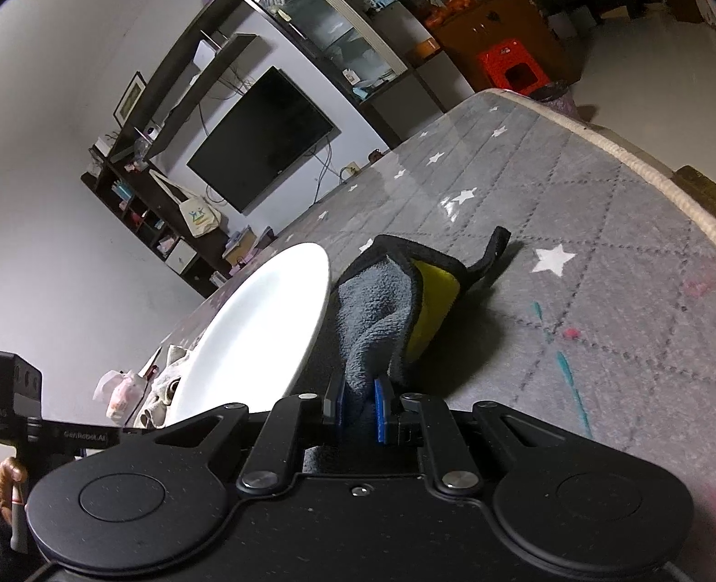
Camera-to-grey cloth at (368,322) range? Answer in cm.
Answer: 14.7 cm
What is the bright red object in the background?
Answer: A plastic stool
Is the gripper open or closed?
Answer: Nearly closed, gripping a cloth
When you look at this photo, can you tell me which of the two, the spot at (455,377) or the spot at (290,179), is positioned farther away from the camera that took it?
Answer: The spot at (290,179)
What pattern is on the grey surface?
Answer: It has white stars and a quilted diamond stitching pattern.
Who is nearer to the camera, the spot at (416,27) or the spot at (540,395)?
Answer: The spot at (540,395)
